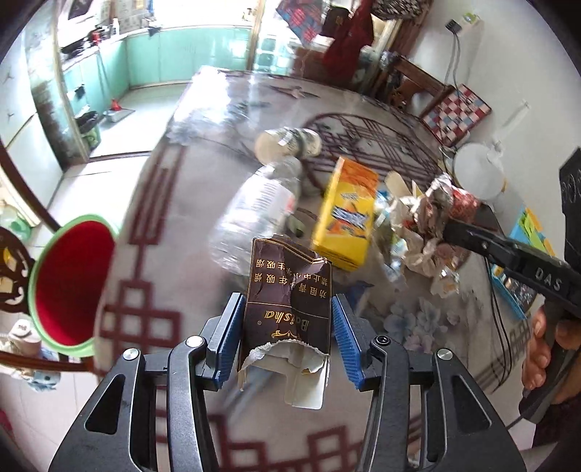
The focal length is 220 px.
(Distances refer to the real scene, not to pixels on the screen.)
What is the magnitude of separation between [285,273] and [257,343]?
0.038 meters

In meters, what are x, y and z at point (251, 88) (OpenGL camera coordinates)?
(-0.088, 0.380, -0.465)

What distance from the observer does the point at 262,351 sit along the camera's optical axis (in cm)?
9.4

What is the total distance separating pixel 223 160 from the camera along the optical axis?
306 millimetres

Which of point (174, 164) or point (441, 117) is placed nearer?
point (174, 164)

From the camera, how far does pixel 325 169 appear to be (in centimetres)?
34.3

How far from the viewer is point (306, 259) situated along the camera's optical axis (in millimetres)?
123

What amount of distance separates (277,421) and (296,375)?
0.116 metres

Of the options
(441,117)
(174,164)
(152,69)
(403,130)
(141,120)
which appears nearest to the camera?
(174,164)

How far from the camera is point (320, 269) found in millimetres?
124

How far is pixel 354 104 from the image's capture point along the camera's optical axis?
55.1 centimetres

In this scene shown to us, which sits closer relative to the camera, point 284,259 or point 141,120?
point 284,259

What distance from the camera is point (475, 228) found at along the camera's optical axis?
123 millimetres

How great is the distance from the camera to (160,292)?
0.195 metres

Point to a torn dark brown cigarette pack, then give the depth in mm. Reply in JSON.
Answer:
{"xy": [286, 290], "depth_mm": 107}

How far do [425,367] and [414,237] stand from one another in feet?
0.389

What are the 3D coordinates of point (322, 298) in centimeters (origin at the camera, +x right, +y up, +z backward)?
(1.9, -3.2, -11.6)

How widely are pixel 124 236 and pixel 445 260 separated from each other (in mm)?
329
